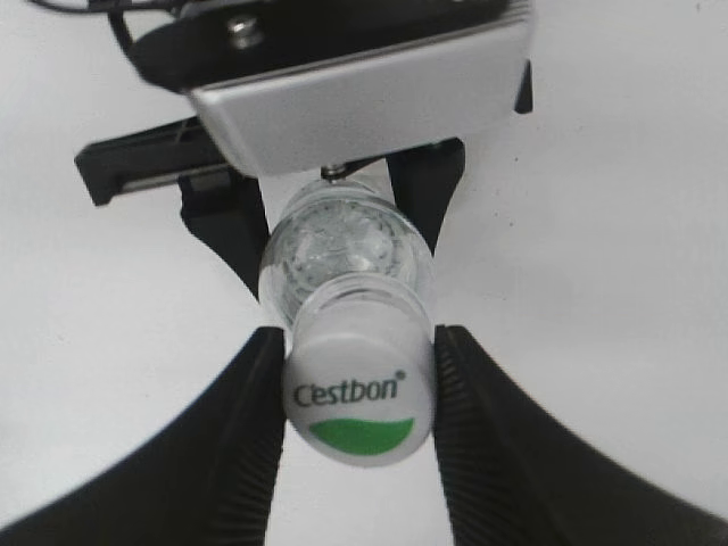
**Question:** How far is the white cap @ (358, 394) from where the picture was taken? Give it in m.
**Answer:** 0.108

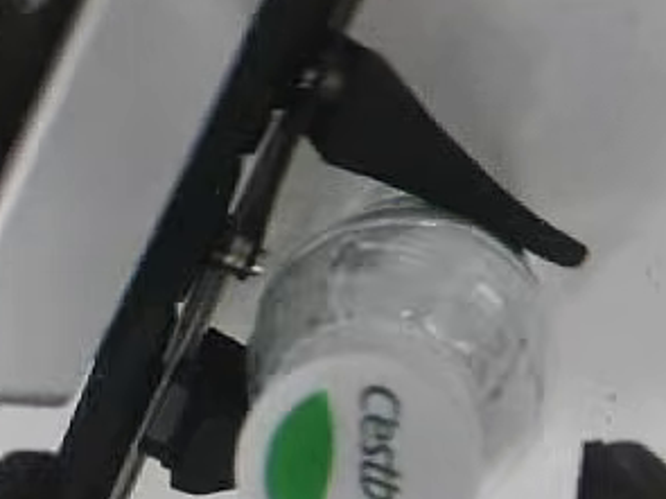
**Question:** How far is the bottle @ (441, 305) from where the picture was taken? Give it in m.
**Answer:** 0.194

